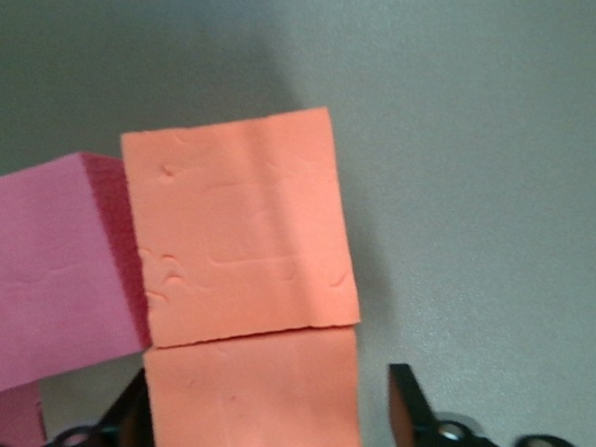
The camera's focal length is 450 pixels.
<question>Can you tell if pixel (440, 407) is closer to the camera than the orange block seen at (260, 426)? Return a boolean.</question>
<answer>False</answer>
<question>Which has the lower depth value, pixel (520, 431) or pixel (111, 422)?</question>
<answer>Going with pixel (111, 422).</answer>
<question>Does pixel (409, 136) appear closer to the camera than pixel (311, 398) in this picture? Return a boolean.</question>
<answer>False</answer>
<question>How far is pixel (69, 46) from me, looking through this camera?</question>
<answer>The camera is 18.2 centimetres from pixel (69, 46).</answer>
